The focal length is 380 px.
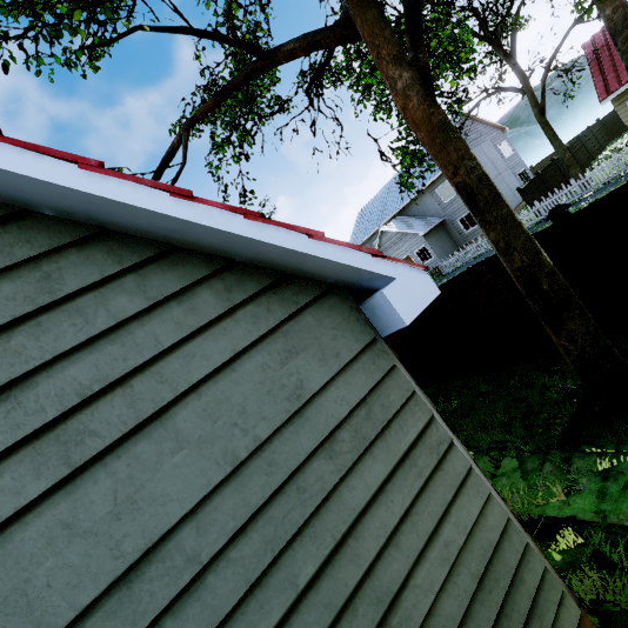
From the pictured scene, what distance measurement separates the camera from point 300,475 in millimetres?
2213

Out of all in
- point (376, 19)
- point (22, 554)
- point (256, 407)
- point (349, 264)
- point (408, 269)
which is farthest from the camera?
point (376, 19)

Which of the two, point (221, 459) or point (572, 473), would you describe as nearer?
point (221, 459)

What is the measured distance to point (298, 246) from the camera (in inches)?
94.6

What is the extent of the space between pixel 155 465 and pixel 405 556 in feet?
5.35

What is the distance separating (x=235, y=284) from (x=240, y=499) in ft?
4.17

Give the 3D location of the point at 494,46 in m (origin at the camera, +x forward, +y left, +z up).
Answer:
(21.37, -10.33, 15.22)

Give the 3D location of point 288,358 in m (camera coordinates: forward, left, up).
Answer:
(2.44, 0.16, -0.29)

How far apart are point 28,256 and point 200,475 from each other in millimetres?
1413

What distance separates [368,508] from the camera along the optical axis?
2330 mm

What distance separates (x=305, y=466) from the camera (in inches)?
88.3

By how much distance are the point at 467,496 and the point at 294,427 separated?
147cm

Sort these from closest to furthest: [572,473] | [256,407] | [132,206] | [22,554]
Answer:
[22,554]
[132,206]
[256,407]
[572,473]

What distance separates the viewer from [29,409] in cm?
179

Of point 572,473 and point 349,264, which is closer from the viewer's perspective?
point 349,264

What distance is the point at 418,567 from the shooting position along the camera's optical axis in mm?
2341

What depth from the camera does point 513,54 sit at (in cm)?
2058

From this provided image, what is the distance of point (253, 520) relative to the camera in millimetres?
2024

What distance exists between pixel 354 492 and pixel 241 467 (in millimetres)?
743

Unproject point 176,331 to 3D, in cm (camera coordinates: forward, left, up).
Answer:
(220, 78, -10)

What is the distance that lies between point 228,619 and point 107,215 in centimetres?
216

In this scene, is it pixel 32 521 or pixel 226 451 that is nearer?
pixel 32 521

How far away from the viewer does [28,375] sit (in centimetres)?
184
